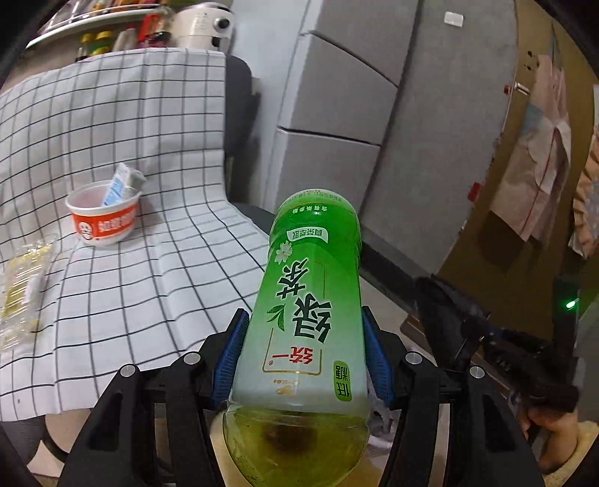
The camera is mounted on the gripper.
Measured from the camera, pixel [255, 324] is 3.9 inches away.
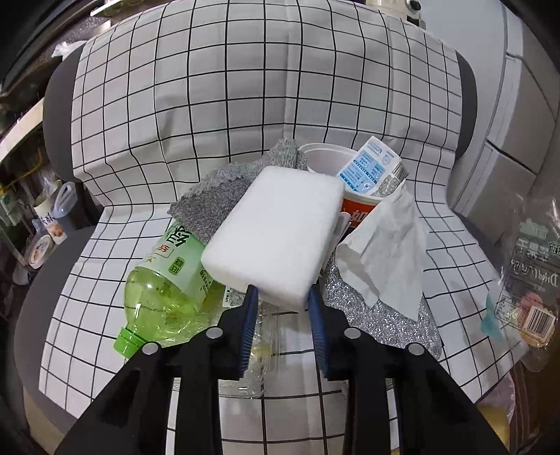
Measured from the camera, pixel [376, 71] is 8.7 inches away.
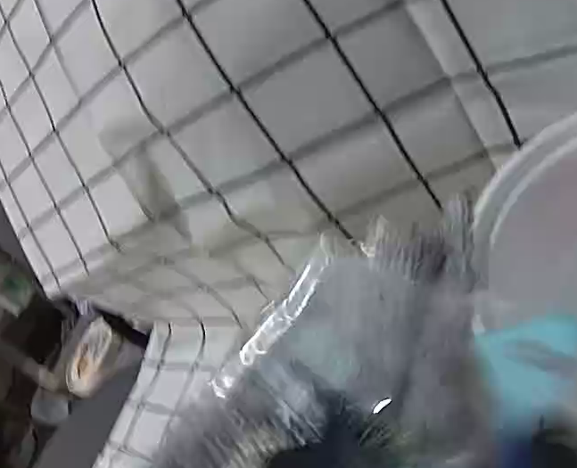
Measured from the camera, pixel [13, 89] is 12.5 inches away.
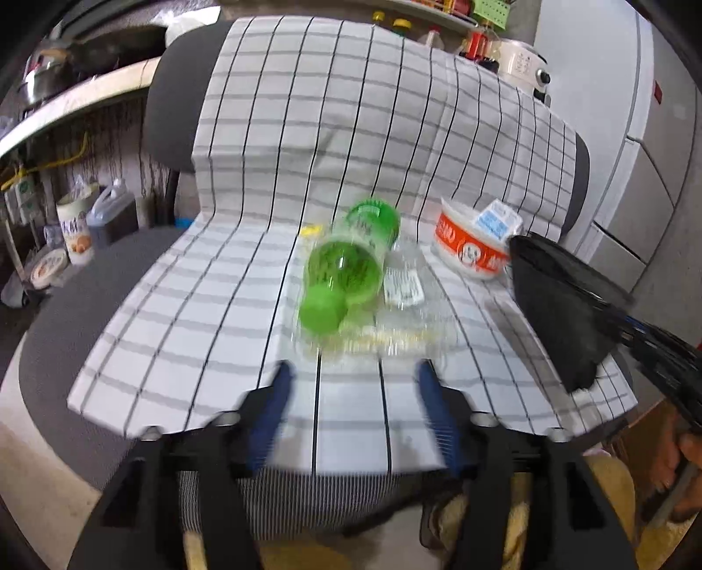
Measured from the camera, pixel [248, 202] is 14.4 inches away.
